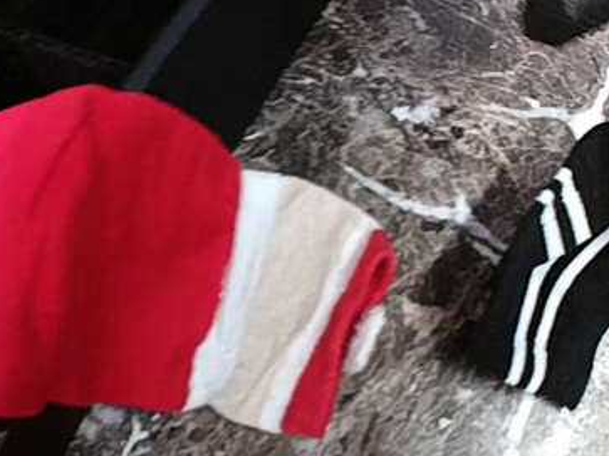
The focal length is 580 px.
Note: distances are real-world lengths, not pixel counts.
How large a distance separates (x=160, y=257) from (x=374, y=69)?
0.408 ft

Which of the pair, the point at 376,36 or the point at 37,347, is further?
the point at 376,36

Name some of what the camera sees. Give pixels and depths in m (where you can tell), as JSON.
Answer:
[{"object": "red sock", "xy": [27, 259], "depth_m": 0.113}, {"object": "black sock", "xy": [598, 259], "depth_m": 0.187}, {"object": "cream cuff band", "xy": [296, 279]}]

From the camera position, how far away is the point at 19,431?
0.474 ft

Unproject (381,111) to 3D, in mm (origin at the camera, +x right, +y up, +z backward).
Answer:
(30, 45, -219)

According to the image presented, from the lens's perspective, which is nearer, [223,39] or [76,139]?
[76,139]

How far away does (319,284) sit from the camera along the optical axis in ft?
0.596

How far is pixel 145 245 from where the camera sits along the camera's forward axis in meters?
0.143

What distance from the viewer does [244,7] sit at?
6.67 inches

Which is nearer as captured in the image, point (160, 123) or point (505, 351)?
point (160, 123)

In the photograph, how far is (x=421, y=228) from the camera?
0.202m

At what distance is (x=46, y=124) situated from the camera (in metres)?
0.120

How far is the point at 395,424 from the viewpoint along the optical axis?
0.593 ft

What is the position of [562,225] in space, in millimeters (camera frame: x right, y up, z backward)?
(84, 1, -174)

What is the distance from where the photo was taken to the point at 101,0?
187 millimetres

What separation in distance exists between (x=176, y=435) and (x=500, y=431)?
0.360ft

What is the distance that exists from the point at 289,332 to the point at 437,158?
86mm

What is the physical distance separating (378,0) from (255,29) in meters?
0.079
